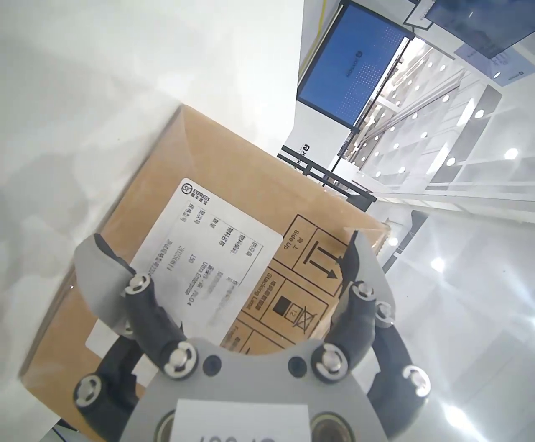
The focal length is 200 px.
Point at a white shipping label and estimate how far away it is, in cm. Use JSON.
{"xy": [200, 259], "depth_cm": 12.6}
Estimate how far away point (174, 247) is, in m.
0.13
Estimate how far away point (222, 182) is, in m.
0.13
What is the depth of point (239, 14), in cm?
13.4
